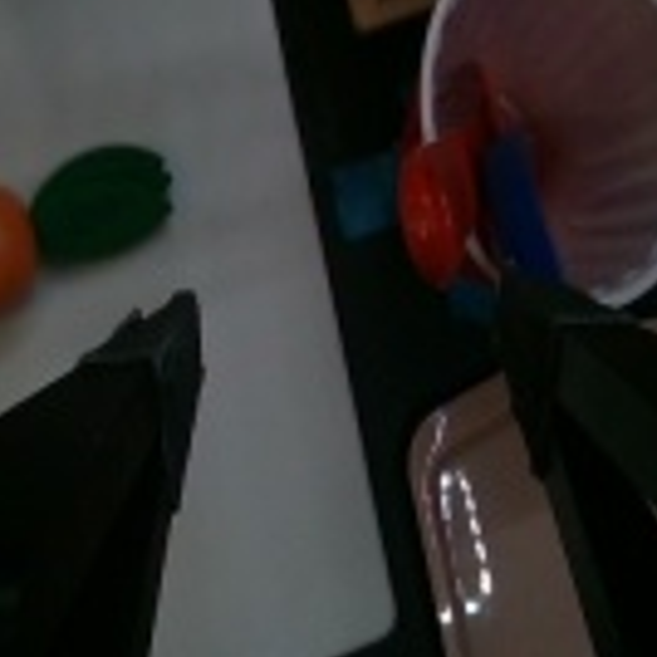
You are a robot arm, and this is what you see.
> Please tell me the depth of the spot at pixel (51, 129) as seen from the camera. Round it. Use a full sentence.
By my estimate, the spot at pixel (51, 129) is 32 cm from the camera.
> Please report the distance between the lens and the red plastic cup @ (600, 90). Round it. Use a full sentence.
The scene depth at the red plastic cup @ (600, 90) is 30 cm.
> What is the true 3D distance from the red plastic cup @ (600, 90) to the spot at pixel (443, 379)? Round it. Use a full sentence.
Between the red plastic cup @ (600, 90) and the spot at pixel (443, 379), the distance is 11 cm.
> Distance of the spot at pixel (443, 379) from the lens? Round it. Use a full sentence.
The spot at pixel (443, 379) is at a depth of 35 cm.
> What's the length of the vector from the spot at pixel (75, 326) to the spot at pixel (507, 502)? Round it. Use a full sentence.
In the real scene, the spot at pixel (75, 326) and the spot at pixel (507, 502) are separated by 19 cm, point to point.
